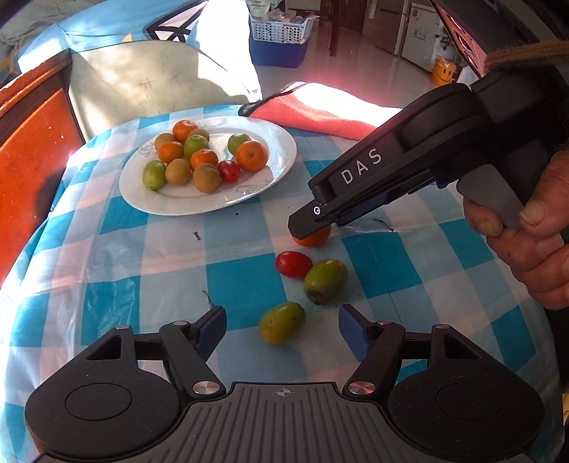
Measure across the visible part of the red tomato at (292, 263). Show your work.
Physical span ~ 2.0 cm
Endpoints: (288, 277), (297, 251)
Span in pixels = sqrt((297 - 288)**2 + (277 - 251)**2) = 28 px
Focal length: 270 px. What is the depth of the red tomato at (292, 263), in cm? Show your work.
Distance = focal length * physical span / span in pixels = 270 * 2.0 / 28 = 19.3 cm
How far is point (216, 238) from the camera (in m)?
0.22
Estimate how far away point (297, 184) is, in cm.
26.2
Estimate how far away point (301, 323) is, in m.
0.16
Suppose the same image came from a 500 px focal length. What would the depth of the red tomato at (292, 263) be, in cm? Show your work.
Distance = focal length * physical span / span in pixels = 500 * 2.0 / 28 = 35.7 cm
